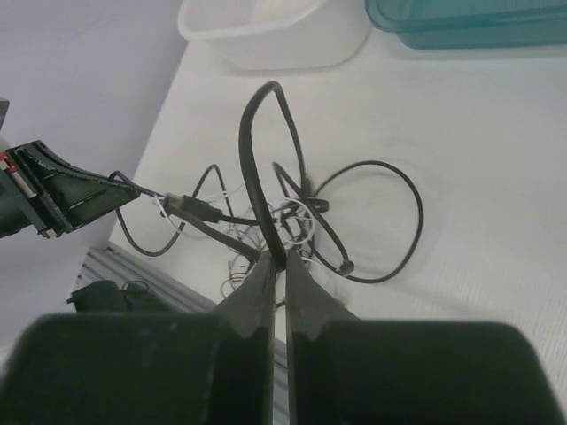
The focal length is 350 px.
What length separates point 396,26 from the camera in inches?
18.08

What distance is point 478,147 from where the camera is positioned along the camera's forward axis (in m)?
0.440

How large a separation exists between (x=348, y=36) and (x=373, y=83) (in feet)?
0.265

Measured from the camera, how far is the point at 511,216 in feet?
1.316

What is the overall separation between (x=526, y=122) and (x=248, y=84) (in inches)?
19.19

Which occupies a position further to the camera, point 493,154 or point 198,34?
point 198,34

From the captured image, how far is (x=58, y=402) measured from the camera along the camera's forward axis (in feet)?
0.094

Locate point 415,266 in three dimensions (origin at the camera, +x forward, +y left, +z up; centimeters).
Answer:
(44.3, -16.9, -6.3)

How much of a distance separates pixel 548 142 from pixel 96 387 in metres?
0.504

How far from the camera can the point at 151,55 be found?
2.792 ft

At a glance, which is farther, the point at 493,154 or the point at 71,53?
the point at 71,53

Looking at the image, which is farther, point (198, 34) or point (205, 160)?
point (205, 160)

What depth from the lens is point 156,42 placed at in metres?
0.853

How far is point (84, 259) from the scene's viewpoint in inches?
33.47

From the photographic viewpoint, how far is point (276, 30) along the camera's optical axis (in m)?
0.496

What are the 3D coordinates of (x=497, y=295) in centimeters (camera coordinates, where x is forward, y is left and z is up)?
(38.9, -24.2, -8.9)

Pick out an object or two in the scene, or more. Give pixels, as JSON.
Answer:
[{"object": "thin white cord", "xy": [313, 223]}]

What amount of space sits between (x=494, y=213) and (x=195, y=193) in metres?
0.518
